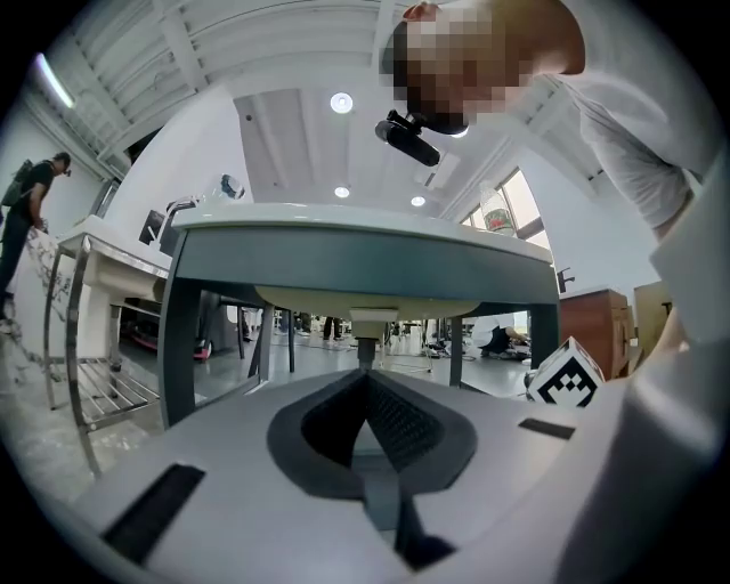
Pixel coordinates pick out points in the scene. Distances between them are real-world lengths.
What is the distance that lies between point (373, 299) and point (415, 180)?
6417mm

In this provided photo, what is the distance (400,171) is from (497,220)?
6.052m

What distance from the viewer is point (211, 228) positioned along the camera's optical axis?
18.8cm

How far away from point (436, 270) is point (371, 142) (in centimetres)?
593.5

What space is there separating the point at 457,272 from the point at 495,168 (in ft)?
19.496

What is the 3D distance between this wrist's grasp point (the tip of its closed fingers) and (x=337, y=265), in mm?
127

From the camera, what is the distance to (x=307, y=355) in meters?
1.577

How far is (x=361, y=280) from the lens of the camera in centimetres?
19.6

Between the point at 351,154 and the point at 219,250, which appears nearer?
the point at 219,250

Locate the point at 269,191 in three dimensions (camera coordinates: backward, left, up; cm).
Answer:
(-560.0, 367.9, 382.8)

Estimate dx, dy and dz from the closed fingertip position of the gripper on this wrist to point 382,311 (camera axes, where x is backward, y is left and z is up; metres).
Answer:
(-0.175, -0.021, 0.017)

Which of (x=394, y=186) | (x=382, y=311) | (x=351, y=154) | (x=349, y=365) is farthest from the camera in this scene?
(x=394, y=186)

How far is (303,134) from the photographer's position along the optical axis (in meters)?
3.931

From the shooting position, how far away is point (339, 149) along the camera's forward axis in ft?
14.695

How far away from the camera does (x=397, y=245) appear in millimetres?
206

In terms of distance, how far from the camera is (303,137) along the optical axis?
4.030 metres

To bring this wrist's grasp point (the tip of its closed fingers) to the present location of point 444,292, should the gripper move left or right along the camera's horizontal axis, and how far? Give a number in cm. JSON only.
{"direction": "right", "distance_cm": 9.0}

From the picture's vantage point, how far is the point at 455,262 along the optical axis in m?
0.210

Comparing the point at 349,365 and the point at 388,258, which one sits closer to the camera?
the point at 388,258

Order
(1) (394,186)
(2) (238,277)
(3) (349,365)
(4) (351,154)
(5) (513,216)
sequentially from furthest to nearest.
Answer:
(1) (394,186)
(4) (351,154)
(5) (513,216)
(3) (349,365)
(2) (238,277)

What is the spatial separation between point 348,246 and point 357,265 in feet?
0.084

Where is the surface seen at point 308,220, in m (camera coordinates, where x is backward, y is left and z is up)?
(-0.195, 0.069, 0.084)

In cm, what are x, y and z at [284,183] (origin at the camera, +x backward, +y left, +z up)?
(-543.6, 298.8, 397.8)

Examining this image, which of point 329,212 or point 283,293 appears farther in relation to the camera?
point 283,293

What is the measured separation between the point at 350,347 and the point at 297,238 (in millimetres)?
2281

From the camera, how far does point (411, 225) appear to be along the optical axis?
0.683 feet

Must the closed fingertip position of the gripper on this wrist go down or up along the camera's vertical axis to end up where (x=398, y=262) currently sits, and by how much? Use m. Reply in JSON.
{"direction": "up", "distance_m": 0.086}
